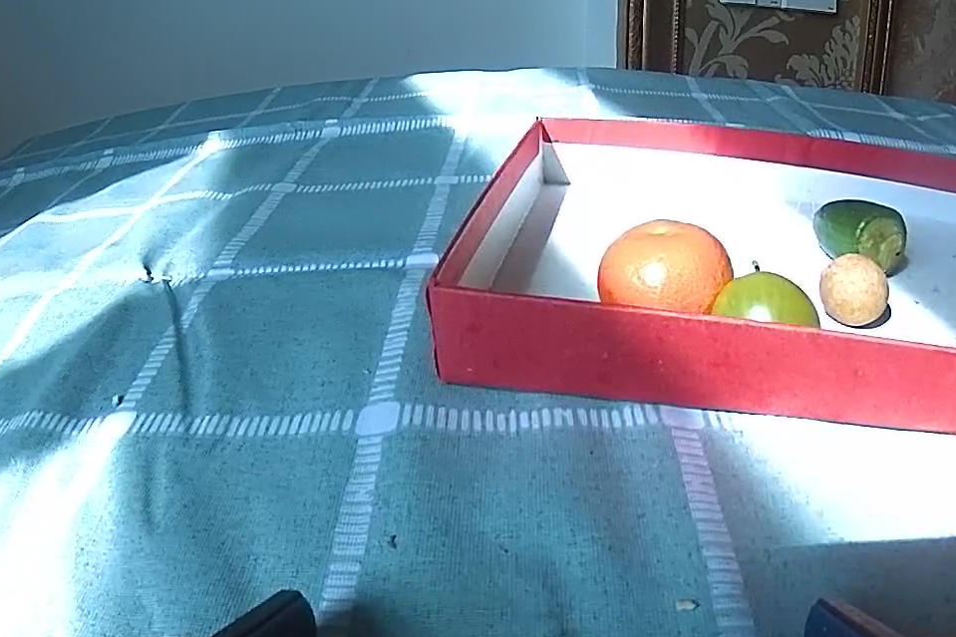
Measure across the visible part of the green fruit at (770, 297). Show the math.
Real span ≈ 2.7 cm
Opposite edges: (722, 290), (813, 305)
Apparent span = √((813 - 722)² + (305 - 290)²) = 92 px
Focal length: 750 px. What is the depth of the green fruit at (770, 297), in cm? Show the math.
Depth = focal length × real span / apparent span = 750 × 2.7 / 92 = 22.0 cm
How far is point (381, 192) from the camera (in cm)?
36.2
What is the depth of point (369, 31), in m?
0.74
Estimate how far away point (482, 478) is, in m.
0.19
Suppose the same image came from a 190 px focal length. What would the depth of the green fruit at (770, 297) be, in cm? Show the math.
Depth = focal length × real span / apparent span = 190 × 2.7 / 92 = 5.6 cm
